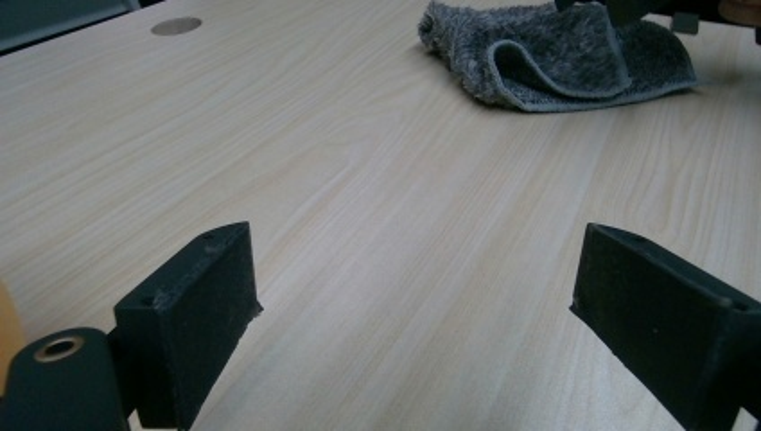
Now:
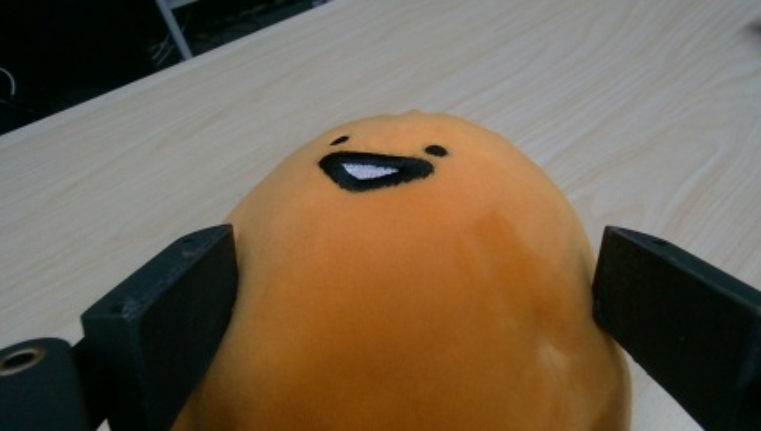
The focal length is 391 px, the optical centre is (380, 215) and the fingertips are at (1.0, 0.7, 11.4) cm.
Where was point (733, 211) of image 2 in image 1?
[338, 225]
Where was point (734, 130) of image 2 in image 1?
[369, 143]
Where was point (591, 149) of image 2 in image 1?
[229, 182]
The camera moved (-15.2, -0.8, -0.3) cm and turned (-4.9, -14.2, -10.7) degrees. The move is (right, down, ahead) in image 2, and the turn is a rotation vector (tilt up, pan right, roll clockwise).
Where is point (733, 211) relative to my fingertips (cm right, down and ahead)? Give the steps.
In image 1: (338, 225)
Lens distortion: small
Corrected for the turn = (338, 225) rotated by (4.9, 14.2, 10.7) degrees = (437, 193)
Shift in x = 437 - 733 = -296 px
Pixels from centre = 437 - 380 = 57 px
Depth = (focal length * move right - pixels from centre * move ahead) / shift = (391 * (-15.2) - 57 * (-0.3)) / (-296) = (-5943.2 - (-17.1)) / (-296) = -5926.1 / (-296) = 20.0 cm
Right of the camera: about 18.2 cm
Down from the camera: about -0.3 cm
From the fingertips = (right, down, depth) - fingertips = (18.2, -0.3, 20.0) - (1.0, 0.7, 11.4) = (17.2, -1.0, 8.6) cm
Is that point where the fingertips would close? no
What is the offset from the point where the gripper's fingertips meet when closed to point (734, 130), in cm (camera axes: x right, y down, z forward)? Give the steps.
In image 1: (369, 143)
Lens distortion: small
Corrected for the turn = (369, 143) rotated by (4.9, 14.2, 10.7) degrees = (485, 114)
Shift in x = 485 - 734 = -249 px
Pixels from centre = 485 - 380 = 105 px
Depth = (focal length * move right - pixels from centre * move ahead) / shift = (391 * (-15.2) - 105 * (-0.3)) / (-249) = (-5943.2 - (-31.5)) / (-249) = -5911.7 / (-249) = 23.7 cm
Right of the camera: about 21.7 cm
Down from the camera: about -5.3 cm
From the fingertips = (right, down, depth) - fingertips = (21.7, -5.3, 23.7) - (1.0, 0.7, 11.4) = (20.7, -6.0, 12.3) cm
Is that point where the fingertips would close? no
